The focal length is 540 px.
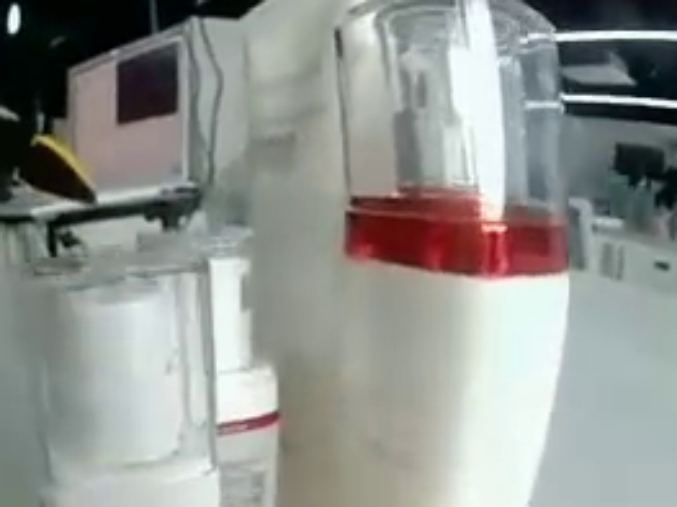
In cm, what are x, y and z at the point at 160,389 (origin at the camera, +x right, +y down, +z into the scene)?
(-2.5, 1.9, 7.2)

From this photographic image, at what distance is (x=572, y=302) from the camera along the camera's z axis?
0.725 meters

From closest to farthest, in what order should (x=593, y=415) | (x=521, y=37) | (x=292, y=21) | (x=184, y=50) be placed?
(x=521, y=37), (x=292, y=21), (x=593, y=415), (x=184, y=50)

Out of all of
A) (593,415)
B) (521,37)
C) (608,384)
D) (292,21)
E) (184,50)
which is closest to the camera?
(521,37)

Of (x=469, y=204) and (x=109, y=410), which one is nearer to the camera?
(x=109, y=410)

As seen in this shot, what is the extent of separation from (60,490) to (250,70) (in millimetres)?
124

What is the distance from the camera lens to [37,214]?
0.580m

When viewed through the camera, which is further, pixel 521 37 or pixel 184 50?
pixel 184 50

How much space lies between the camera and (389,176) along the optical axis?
0.106 m

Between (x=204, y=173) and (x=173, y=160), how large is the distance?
0.049m

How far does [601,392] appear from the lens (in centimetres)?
38.0

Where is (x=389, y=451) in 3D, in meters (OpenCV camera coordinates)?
(0.010, 0.034, 0.093)

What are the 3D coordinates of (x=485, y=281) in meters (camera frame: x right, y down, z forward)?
(0.023, 0.003, 0.085)

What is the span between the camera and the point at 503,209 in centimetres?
9.0

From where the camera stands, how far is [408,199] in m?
0.100

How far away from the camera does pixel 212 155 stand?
2.641 feet

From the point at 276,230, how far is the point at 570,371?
37.0cm

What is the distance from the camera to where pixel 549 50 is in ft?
0.311

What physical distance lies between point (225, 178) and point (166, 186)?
0.364 feet

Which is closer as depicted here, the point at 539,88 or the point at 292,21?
the point at 539,88

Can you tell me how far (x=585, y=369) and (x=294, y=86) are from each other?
399 mm

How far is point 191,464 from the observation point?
2.97 inches
